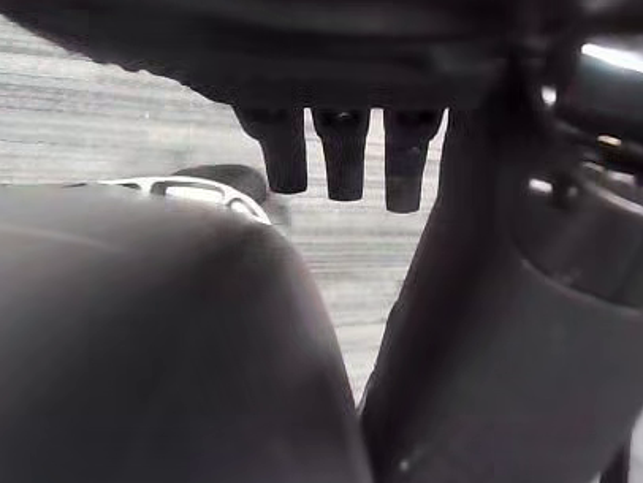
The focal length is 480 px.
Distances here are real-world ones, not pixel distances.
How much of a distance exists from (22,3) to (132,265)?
0.068 meters

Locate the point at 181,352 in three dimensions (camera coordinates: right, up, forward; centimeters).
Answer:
(-2.6, -2.1, 9.9)

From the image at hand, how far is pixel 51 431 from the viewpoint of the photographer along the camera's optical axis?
0.259 feet

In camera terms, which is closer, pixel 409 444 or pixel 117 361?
pixel 409 444

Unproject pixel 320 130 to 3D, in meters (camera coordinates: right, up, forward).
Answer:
(0.000, 0.036, 0.153)

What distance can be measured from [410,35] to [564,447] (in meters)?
0.059

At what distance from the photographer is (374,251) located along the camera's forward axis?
678mm

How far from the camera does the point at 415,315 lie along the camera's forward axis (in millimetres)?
70

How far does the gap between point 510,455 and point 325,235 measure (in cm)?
59.0

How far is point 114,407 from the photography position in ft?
0.277

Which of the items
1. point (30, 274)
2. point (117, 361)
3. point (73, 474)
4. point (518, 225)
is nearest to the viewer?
point (518, 225)

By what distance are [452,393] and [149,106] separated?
58.5 centimetres

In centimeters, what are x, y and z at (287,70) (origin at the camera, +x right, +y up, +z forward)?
(-0.4, 2.2, 6.1)

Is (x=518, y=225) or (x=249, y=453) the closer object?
(x=518, y=225)

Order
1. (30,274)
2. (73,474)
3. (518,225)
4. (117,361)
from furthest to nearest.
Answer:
(30,274) > (117,361) > (73,474) > (518,225)

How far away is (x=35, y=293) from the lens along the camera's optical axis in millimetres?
114

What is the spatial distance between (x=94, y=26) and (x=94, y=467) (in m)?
0.058

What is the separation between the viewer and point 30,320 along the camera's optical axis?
0.349 feet

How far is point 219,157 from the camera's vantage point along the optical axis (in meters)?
0.607

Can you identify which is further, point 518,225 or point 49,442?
point 49,442

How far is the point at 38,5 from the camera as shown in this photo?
64 mm

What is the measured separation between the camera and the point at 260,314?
0.118m

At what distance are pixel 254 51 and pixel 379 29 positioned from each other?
0.052 ft
